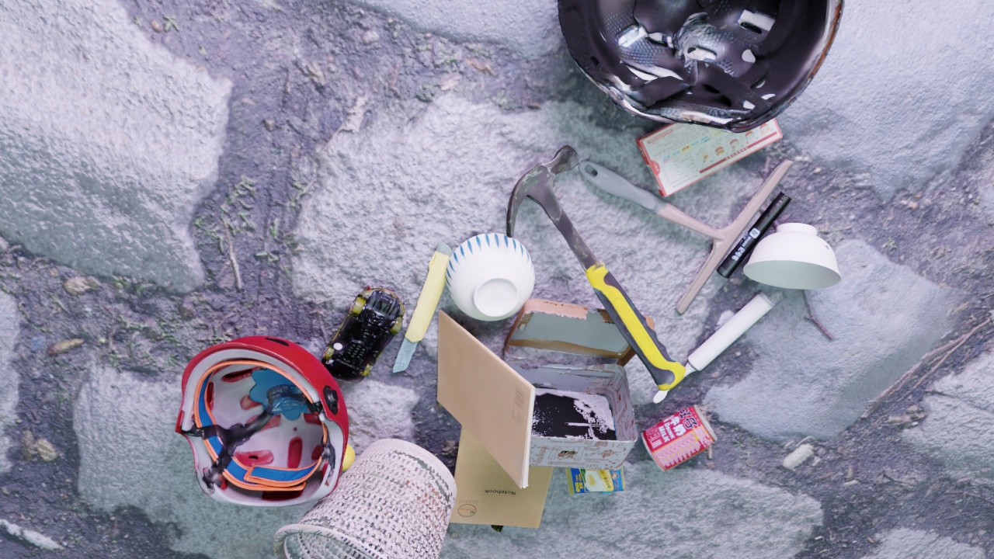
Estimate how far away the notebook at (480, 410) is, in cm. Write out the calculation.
Endpoints: (441, 311), (526, 487)
True size ≈ 25.3 cm
Size in pixels = sqrt((526 - 441)^2 + (487 - 311)^2) = 195 px
Focal length ≈ 710 px
Depth = focal length * true size / size in pixels = 710 * 25.3 / 195 = 92.1 cm
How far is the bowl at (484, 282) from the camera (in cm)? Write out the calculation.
Endpoints: (445, 276), (534, 276)
True size ≈ 11.3 cm
Size in pixels = 534 - 445 = 89 px
Depth = focal length * true size / size in pixels = 710 * 11.3 / 89 = 90.1 cm
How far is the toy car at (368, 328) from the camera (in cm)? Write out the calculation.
Endpoints: (390, 290), (339, 379)
True size ≈ 13.7 cm
Size in pixels = sqrt((390 - 339)^2 + (379 - 290)^2) = 103 px
Depth = focal length * true size / size in pixels = 710 * 13.7 / 103 = 94.4 cm
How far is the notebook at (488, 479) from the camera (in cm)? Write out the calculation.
Endpoints: (454, 472), (549, 486)
True size ≈ 14.4 cm
Size in pixels = sqrt((549 - 454)^2 + (486 - 472)^2) = 96 px
Depth = focal length * true size / size in pixels = 710 * 14.4 / 96 = 106.5 cm
